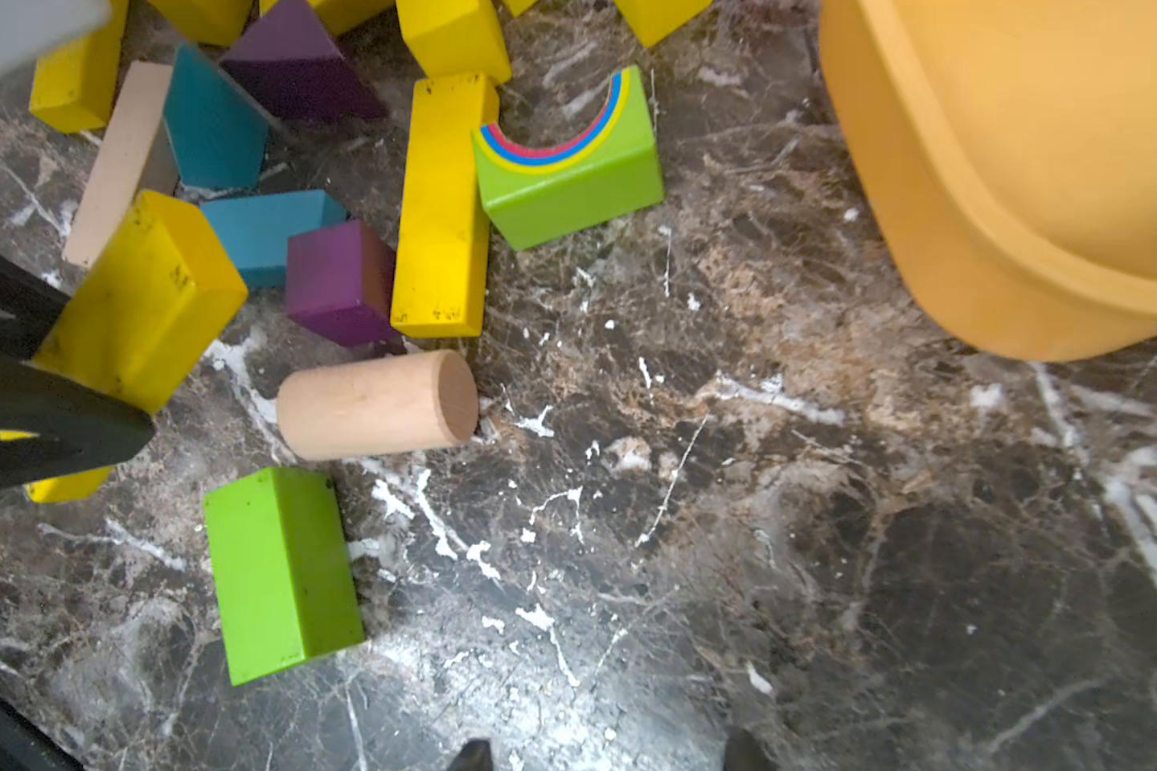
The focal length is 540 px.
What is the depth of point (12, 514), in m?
0.24
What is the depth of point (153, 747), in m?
0.21
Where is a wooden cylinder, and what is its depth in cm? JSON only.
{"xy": [377, 404], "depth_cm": 17.3}
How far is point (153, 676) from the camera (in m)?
0.21
